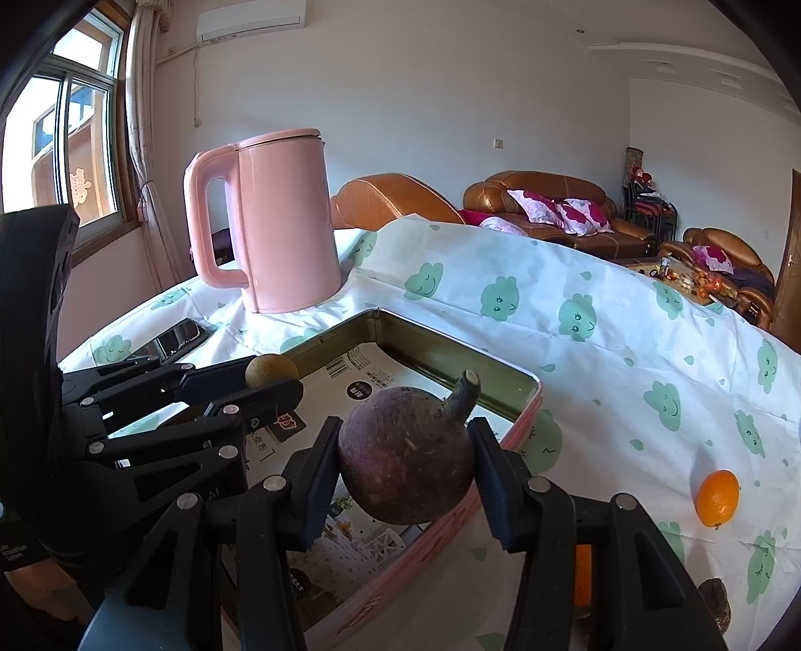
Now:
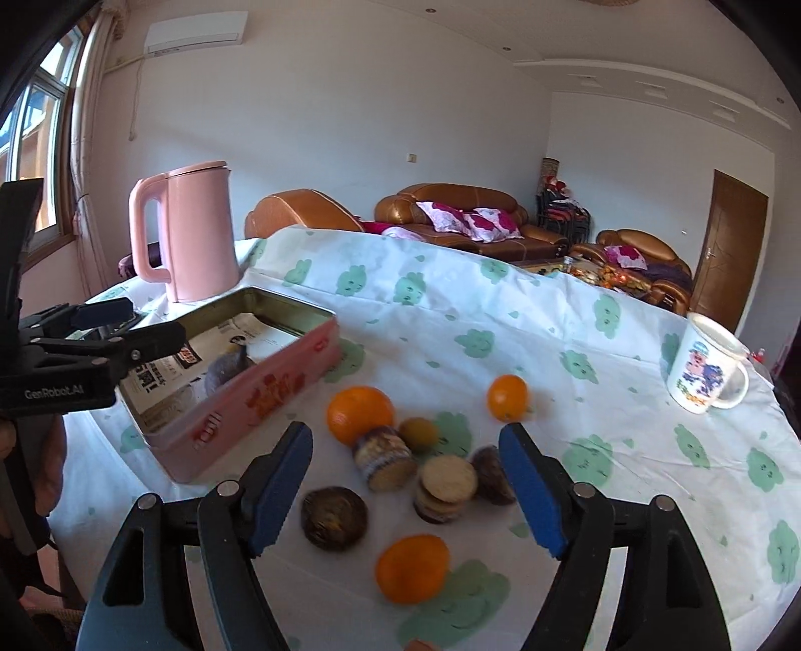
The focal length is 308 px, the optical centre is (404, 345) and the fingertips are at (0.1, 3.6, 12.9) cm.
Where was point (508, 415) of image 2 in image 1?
[717, 523]
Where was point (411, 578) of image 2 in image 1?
out of view
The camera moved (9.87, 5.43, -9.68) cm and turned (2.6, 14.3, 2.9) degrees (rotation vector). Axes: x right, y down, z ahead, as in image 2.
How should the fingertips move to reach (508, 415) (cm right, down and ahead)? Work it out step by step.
Match in image 1: (717, 523)
Lens distortion: too large to triangulate
Depth by eye ≈ 22.8 cm
Right of the camera ≈ 8.2 cm
Down from the camera ≈ 5.6 cm
From the fingertips = (right, down, depth) − fingertips = (8.2, 5.6, 22.8) − (0.1, 3.6, 12.9) = (8.1, 2.0, 9.9) cm
Between the fingers? no
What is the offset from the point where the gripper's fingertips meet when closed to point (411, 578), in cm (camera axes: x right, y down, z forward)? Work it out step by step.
Match in image 1: out of view, so can't triangulate
Depth by eye ≈ 11.0 cm
Right of the camera ≈ 0.3 cm
Down from the camera ≈ 10.6 cm
From the fingertips = (right, down, depth) − fingertips = (0.3, 10.6, 11.0) − (0.1, 3.6, 12.9) = (0.2, 7.0, -1.9) cm
Between the fingers? no
